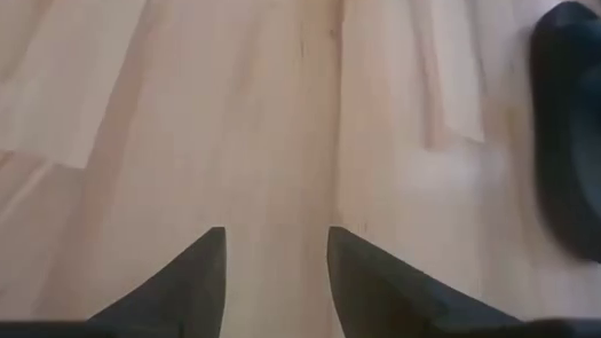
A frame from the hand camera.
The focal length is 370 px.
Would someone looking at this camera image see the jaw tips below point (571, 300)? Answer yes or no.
no
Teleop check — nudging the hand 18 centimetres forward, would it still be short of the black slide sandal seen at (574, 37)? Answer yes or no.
yes
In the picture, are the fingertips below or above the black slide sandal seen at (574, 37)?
below
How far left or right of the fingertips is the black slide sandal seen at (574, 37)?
right 11.1 inches
